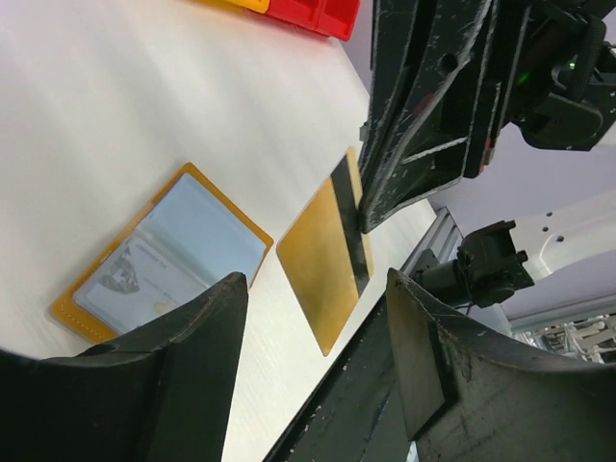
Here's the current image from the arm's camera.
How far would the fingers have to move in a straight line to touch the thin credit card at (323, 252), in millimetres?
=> 12 millimetres
